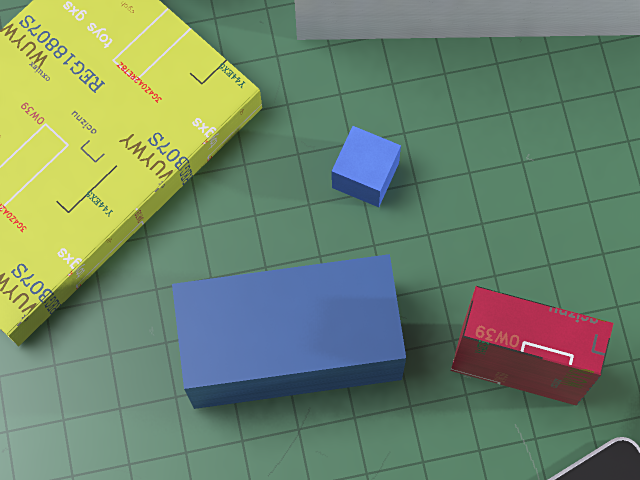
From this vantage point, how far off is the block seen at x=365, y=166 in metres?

0.862m

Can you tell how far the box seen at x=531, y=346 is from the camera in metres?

0.775m

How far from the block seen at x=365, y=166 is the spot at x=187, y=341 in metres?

0.145m

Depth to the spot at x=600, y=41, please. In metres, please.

0.914m

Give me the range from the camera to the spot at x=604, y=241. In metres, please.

0.879m

